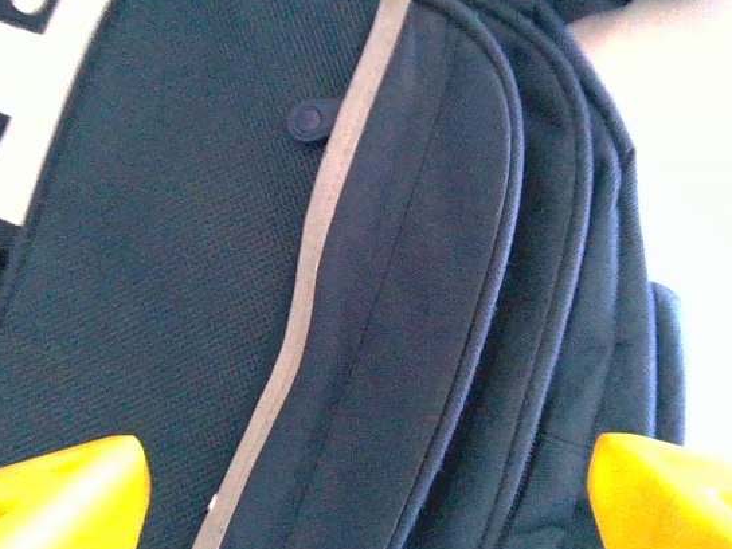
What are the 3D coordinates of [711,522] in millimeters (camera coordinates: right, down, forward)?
(42, 30, 64)

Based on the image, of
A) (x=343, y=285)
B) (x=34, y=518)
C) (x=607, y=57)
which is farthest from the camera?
(x=607, y=57)

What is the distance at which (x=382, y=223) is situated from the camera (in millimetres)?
161

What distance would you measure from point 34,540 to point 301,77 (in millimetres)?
145

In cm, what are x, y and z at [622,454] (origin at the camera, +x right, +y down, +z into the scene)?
(4.1, 2.9, 8.4)

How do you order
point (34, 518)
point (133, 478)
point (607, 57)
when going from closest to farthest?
point (34, 518), point (133, 478), point (607, 57)

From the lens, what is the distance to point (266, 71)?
173 millimetres

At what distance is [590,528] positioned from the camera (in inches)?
6.82

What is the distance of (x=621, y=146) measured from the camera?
0.168 meters

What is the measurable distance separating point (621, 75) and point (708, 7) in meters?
0.062

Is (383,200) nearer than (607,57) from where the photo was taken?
Yes

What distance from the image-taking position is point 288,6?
0.174 m

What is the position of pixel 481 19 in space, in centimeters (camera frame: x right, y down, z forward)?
(3.8, -8.4, 17.2)

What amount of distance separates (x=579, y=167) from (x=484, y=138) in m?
0.031

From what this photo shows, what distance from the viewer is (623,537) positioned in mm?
85

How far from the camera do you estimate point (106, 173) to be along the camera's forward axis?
0.590ft

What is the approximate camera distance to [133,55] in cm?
18.6

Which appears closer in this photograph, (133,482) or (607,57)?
(133,482)

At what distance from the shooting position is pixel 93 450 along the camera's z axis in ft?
0.276

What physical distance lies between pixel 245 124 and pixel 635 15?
23.0cm

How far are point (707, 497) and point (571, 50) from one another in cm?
14.6

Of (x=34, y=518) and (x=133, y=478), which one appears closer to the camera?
(x=34, y=518)
